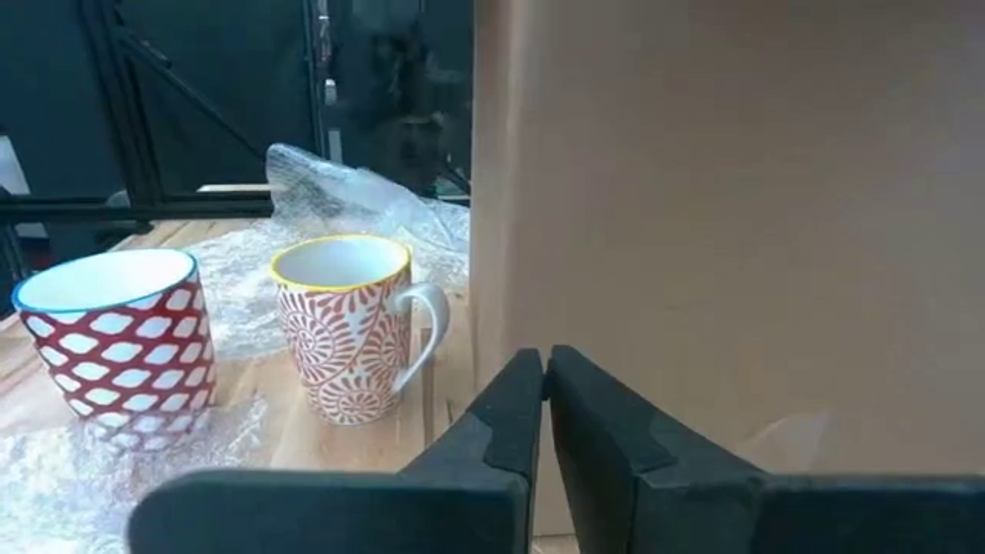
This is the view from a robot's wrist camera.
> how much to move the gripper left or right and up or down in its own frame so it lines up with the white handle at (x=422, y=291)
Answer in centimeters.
Shift 5.5 cm to the left and 6.3 cm down.
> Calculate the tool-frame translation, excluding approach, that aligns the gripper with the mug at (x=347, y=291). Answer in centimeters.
To line the gripper up with the mug at (x=347, y=291) in its own frame, it should move 9.3 cm to the left and 5.0 cm down.
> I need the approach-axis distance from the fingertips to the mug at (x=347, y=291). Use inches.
Roughly 6.5 in.
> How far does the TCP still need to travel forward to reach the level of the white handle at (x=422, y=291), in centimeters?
About 19.8 cm.
